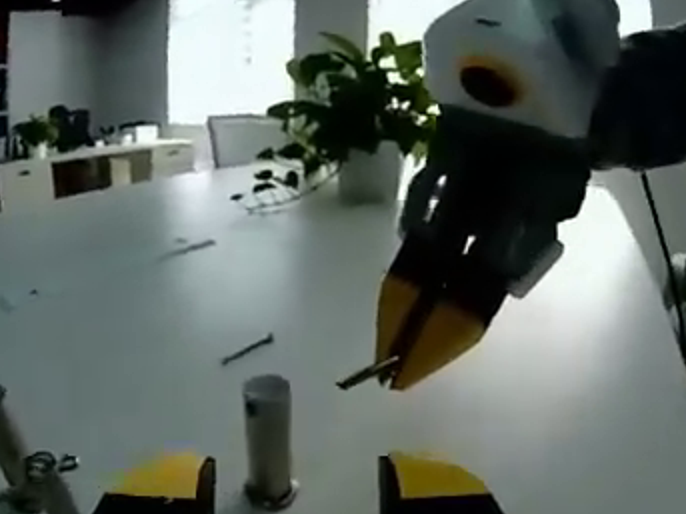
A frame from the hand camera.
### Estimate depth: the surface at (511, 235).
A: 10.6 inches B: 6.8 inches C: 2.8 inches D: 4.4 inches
B

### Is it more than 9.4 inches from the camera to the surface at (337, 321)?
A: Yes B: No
A

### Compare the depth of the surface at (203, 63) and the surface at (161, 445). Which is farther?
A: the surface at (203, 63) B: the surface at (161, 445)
A

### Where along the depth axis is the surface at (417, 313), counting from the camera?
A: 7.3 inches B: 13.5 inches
A

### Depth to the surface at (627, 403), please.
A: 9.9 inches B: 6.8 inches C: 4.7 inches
A

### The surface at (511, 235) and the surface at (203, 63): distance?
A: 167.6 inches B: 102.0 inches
A

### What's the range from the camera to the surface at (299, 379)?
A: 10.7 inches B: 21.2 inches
A

